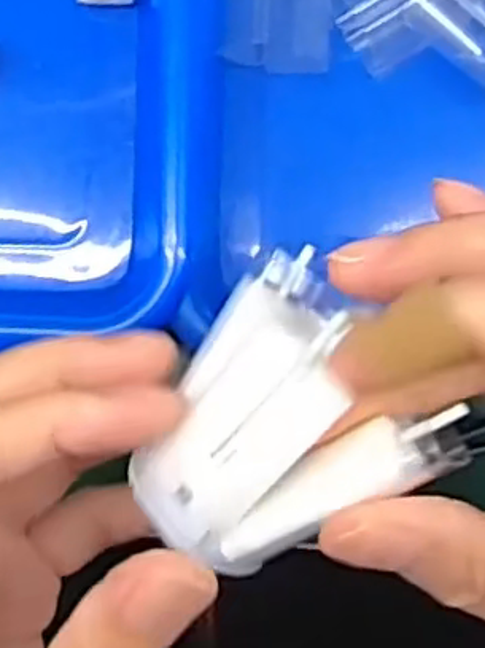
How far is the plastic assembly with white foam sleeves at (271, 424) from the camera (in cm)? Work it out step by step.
Edge pixels: (147, 516), (359, 309)
True span ≈ 6.3 cm
Span in pixels = √((359 - 147)² + (516 - 309)²) = 296 px
Focal length ≈ 920 px
Distance = focal length × true span / span in pixels = 920 × 6.3 / 296 = 19.6 cm
